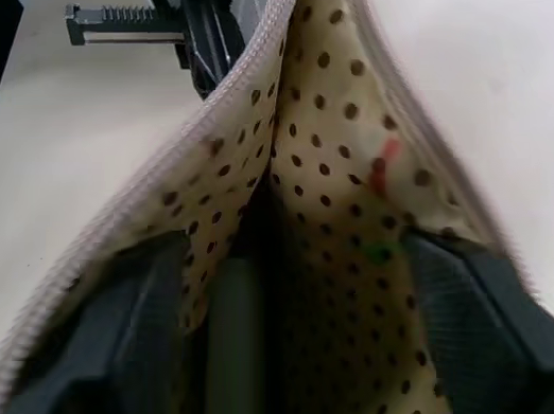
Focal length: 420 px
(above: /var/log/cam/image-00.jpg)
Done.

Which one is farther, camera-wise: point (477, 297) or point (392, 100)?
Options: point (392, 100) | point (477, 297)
point (392, 100)
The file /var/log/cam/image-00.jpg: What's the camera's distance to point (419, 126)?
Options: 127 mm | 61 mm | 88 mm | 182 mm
88 mm
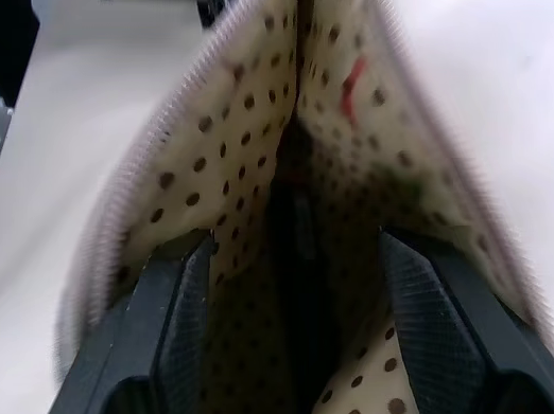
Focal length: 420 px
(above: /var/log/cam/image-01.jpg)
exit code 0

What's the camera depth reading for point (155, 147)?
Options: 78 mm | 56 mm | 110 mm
78 mm
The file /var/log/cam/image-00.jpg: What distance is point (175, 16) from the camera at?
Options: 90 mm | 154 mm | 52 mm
154 mm
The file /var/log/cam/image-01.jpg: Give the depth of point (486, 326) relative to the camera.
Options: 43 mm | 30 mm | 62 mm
62 mm
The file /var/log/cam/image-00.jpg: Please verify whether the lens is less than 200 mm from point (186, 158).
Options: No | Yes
Yes
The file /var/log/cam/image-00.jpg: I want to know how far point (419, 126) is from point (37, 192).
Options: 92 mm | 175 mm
175 mm
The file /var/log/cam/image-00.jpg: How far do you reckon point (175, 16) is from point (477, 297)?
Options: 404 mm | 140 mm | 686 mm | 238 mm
140 mm
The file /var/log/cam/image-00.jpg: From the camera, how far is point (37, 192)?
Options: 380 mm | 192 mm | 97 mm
192 mm
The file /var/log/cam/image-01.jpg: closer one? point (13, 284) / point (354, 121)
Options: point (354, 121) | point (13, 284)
point (354, 121)
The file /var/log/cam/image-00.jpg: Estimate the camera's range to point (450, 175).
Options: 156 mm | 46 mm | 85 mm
85 mm
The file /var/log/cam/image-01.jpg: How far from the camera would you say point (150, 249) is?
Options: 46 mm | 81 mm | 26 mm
81 mm
